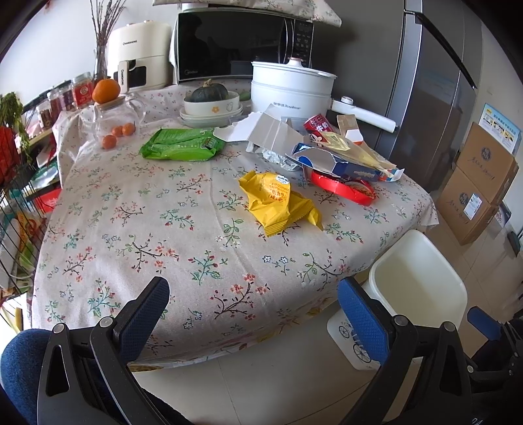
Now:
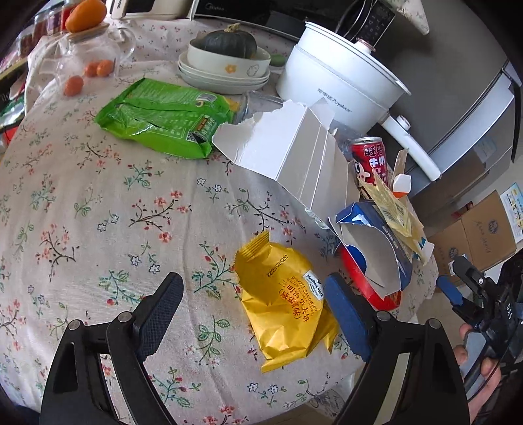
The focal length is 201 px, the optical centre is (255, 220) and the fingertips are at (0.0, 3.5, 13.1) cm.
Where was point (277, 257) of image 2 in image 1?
[260, 178]
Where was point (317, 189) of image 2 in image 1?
[275, 142]
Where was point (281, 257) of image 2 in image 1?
[262, 176]
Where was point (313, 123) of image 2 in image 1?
[268, 118]
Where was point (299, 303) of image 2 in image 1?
[280, 195]
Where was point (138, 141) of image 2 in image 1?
[171, 158]
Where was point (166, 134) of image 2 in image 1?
[188, 148]
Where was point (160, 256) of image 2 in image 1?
[197, 199]
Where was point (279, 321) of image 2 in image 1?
[270, 206]
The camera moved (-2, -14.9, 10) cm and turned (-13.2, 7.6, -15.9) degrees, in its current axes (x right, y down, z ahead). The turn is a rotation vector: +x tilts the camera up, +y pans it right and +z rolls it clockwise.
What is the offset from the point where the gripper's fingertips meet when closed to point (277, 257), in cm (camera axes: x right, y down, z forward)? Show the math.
Same point in image 1: (260, 178)
Lens distortion: small
Without the rotation = (260, 178) rotated by (13.2, -7.6, 15.9) degrees = (252, 126)
Disparity in y = 126 - 257 = -131 px
Pixels from centre = 126 - 220 = -94 px
Depth = (focal length · move down - pixels from centre · move ahead) / disparity = (201 · (-14.9) - (-94) · 10) / (-131) = (-2994.9 - (-940)) / (-131) = -2054.9 / (-131) = 15.7 cm
Right of the camera = (x - centre x) · depth / focal length = (277 - 255) · 15.7 / 201 = 1.7 cm
Down from the camera = (y - centre y) · depth / focal length = (257 - 220) · 15.7 / 201 = 2.9 cm
From the fingertips = (right, down, depth) - fingertips = (1.7, 2.9, 15.7) - (0.0, 3.5, 13.1) = (1.7, -0.6, 2.6) cm
Between the fingers? no
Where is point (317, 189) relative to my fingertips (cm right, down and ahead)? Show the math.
Same point in image 1: (275, 142)
Lens distortion: small
Without the rotation = (275, 142) rotated by (13.2, -7.6, 15.9) degrees = (279, 90)
Disparity in y = 90 - 189 = -99 px
Pixels from centre = 90 - 220 = -130 px
Depth = (focal length · move down - pixels from centre · move ahead) / disparity = (201 · (-14.9) - (-130) · 10) / (-99) = (-2994.9 - (-1300)) / (-99) = -1694.9 / (-99) = 17.1 cm
Right of the camera ≈ 5.5 cm
Down from the camera ≈ -2.7 cm
From the fingertips = (right, down, depth) - fingertips = (5.5, -2.7, 17.1) - (0.0, 3.5, 13.1) = (5.5, -6.2, 4.0) cm
Between the fingers? no
